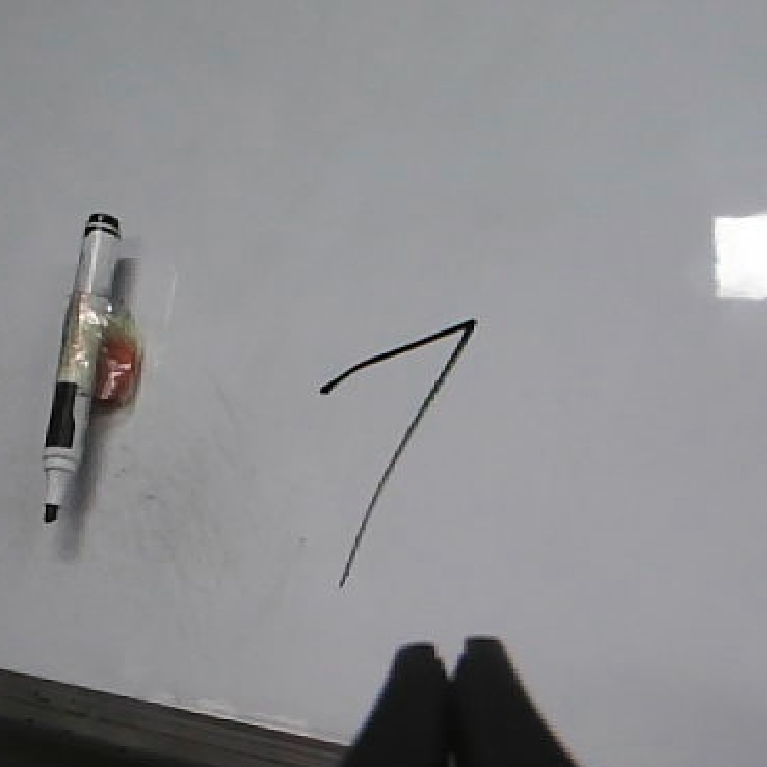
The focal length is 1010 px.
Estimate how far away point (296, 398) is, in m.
0.406
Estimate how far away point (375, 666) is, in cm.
35.5
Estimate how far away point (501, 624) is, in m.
0.343
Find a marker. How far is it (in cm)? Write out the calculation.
Location: (88, 308)
Opposite edges: (49, 521), (105, 214)
Span in pixels = √((105 − 49)² + (521 − 214)²) = 312 px
Physical span ≈ 13.6 cm
Distance from the camera = focal length × physical span ÷ span in pixels = 1010 × 13.6 ÷ 312 = 44.0 cm
